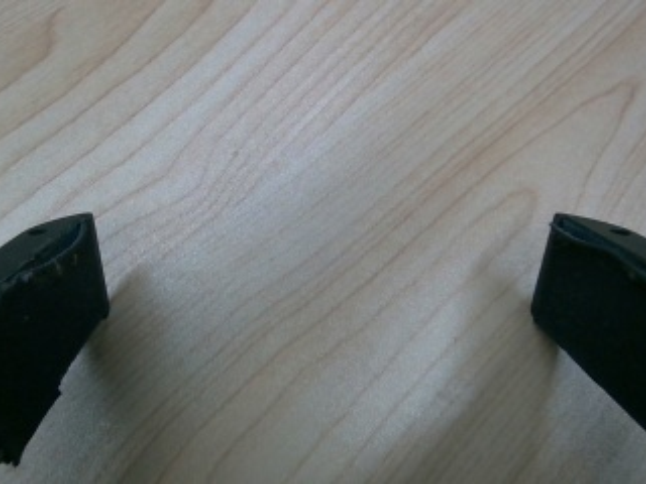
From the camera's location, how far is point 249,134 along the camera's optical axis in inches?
4.42

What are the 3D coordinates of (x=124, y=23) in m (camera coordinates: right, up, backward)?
(-0.058, 0.064, -0.124)

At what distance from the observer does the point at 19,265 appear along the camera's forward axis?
6.0 centimetres

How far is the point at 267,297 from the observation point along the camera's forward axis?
0.096 metres

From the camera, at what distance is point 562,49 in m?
0.132

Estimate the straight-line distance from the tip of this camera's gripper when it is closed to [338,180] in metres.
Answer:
0.013

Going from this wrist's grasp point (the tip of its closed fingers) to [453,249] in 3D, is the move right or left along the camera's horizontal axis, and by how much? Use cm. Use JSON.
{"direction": "right", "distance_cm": 3.4}

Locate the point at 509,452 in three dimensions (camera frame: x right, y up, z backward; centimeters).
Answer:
(3.6, -4.1, -8.9)

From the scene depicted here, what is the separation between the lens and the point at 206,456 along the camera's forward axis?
0.083 meters

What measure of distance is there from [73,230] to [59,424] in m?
0.041

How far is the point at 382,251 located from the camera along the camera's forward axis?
103mm

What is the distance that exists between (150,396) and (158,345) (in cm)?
1.0

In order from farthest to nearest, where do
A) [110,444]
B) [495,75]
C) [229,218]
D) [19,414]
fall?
1. [495,75]
2. [229,218]
3. [110,444]
4. [19,414]

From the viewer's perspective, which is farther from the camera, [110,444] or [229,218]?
[229,218]

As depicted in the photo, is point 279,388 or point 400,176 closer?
point 279,388

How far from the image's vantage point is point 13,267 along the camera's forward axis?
0.060 meters

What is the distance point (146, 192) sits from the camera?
0.104m

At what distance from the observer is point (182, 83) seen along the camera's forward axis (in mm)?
117

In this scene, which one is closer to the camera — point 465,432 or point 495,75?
point 465,432

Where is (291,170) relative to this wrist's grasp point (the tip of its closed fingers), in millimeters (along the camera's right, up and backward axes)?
(-4, 13, -1)

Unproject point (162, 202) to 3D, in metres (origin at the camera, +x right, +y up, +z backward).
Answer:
(-0.039, 0.009, -0.103)

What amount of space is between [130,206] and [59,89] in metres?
0.043

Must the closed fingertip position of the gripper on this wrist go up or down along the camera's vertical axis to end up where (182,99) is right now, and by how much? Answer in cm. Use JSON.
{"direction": "up", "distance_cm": 3.4}

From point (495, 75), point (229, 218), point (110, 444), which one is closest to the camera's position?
point (110, 444)

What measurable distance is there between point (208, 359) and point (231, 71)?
0.255ft

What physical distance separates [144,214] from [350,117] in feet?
0.191

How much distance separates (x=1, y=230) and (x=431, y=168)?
0.345 ft
